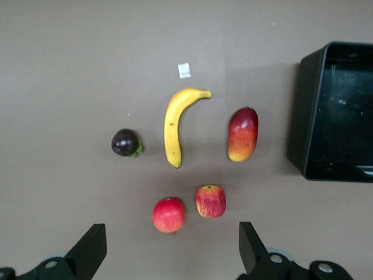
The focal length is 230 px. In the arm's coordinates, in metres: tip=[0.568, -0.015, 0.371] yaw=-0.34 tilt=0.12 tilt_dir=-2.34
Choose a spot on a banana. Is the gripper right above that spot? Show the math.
Banana: pixel (175, 125)
Spot straight below the gripper: (192, 137)
Gap right in the image ≈ -0.036 m
Gap up in the image ≈ 0.032 m
Image right, in the arm's axes = (cos(yaw), sin(yaw)) = (cos(-0.34), sin(-0.34)) = (0.943, -0.333)
Image up, in the arm's axes = (-sin(yaw), cos(yaw)) = (0.333, 0.943)
Move = gap right * image right + gap up * image up = -0.036 * (0.943, -0.333) + 0.032 * (0.333, 0.943) = (-0.023, 0.042) m
New position = tip + move = (0.568, -0.015) + (-0.023, 0.042) = (0.545, 0.027) m
Distance to move = sqrt((-0.023)^2 + 0.042^2) = 0.048 m
Lined up (within 0.02 m)? 0.048 >= 0.02, so no
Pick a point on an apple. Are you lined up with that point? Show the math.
Apple: pixel (210, 201)
Spot straight below the gripper: (192, 137)
Gap right in the image ≈ 0.042 m
Gap up in the image ≈ -0.134 m
Image right, in the arm's axes = (cos(yaw), sin(yaw)) = (cos(-0.34), sin(-0.34)) = (0.943, -0.333)
Image up, in the arm's axes = (-sin(yaw), cos(yaw)) = (0.333, 0.943)
Move = gap right * image right + gap up * image up = 0.042 * (0.943, -0.333) + (-0.134) * (0.333, 0.943) = (-0.005, -0.140) m
New position = tip + move = (0.568, -0.015) + (-0.005, -0.140) = (0.563, -0.155) m
Distance to move = sqrt((-0.005)^2 + (-0.140)^2) = 0.140 m
Lined up (within 0.02 m)? 0.140 >= 0.02, so no
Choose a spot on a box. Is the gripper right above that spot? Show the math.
Box: pixel (297, 116)
Spot straight below the gripper: (192, 137)
Gap right in the image ≈ 0.225 m
Gap up in the image ≈ 0.050 m
Image right, in the arm's axes = (cos(yaw), sin(yaw)) = (cos(-0.34), sin(-0.34)) = (0.943, -0.333)
Image up, in the arm's axes = (-sin(yaw), cos(yaw)) = (0.333, 0.943)
Move = gap right * image right + gap up * image up = 0.225 * (0.943, -0.333) + 0.050 * (0.333, 0.943) = (0.229, -0.028) m
New position = tip + move = (0.568, -0.015) + (0.229, -0.028) = (0.797, -0.043) m
Distance to move = sqrt(0.229^2 + (-0.028)^2) = 0.231 m
Lined up (within 0.02 m)? 0.231 >= 0.02, so no
